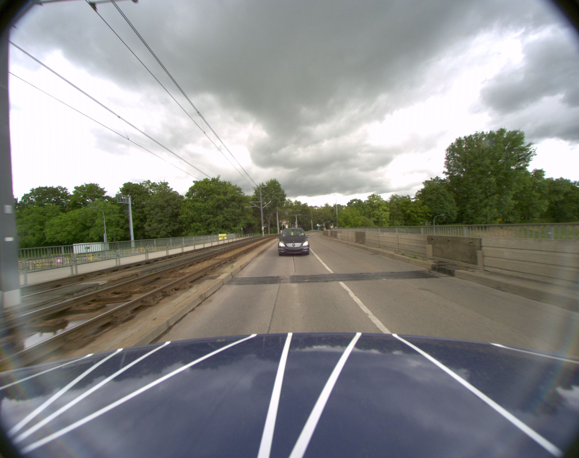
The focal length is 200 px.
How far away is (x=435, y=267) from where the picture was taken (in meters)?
6.84

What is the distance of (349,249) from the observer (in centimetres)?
1455

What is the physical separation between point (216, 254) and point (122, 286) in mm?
7438

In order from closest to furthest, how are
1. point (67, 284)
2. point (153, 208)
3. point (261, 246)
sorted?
1. point (67, 284)
2. point (261, 246)
3. point (153, 208)

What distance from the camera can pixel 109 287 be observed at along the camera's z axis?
5775 millimetres

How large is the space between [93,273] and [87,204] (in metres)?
73.5

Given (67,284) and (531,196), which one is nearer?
(67,284)

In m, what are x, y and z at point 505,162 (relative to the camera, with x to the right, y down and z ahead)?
(70.34, -22.49, 66.46)

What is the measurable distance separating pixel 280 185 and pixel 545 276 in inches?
2371

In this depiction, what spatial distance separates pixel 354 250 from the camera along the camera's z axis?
13.7 m

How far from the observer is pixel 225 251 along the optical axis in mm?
15548

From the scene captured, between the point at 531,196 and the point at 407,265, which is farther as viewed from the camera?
the point at 531,196

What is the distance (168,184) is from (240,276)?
70026 millimetres

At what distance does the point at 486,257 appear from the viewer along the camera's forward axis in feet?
17.0

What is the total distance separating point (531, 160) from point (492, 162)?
36.0 ft

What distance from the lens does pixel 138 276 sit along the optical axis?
6.81 metres

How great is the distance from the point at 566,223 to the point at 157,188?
144m

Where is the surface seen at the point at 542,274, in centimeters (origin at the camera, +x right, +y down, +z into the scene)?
(500, 85, 405)

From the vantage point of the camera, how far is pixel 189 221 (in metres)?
44.9

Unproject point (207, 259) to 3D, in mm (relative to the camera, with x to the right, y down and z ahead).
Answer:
(-4465, 1521, 10966)

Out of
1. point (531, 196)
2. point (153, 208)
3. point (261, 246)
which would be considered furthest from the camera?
point (531, 196)

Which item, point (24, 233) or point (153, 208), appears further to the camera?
point (24, 233)

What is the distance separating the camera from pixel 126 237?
58.1 meters
